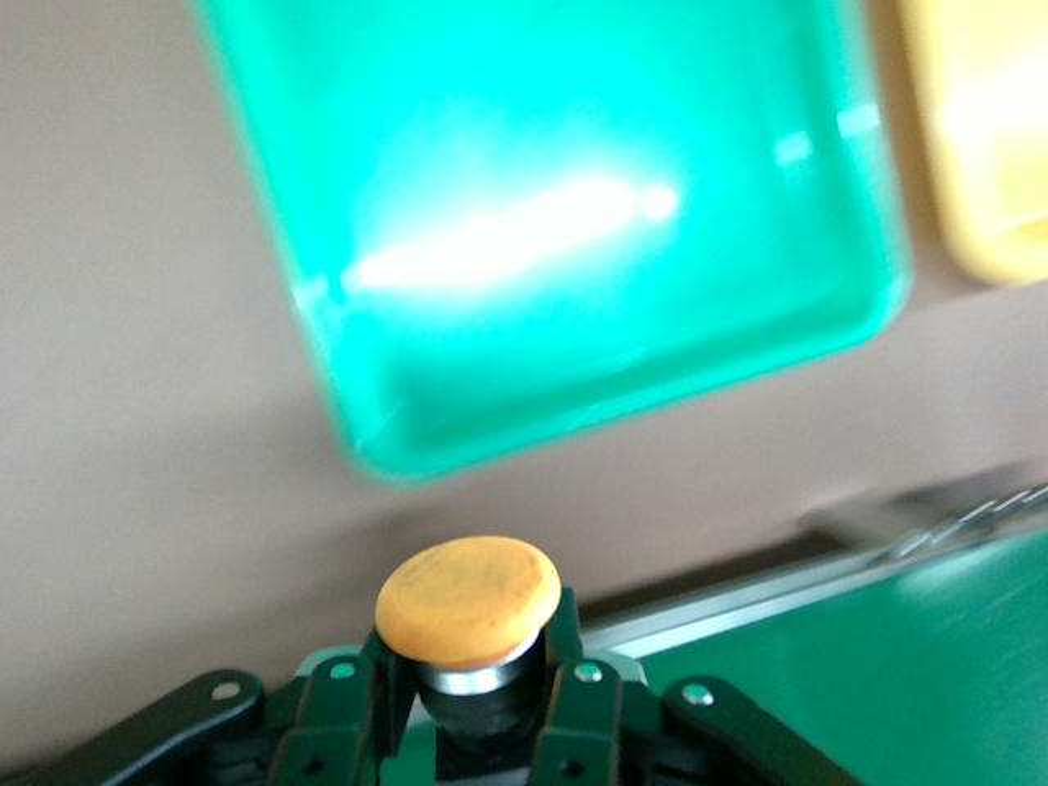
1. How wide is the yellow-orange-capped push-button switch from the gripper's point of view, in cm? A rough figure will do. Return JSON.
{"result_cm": 4}
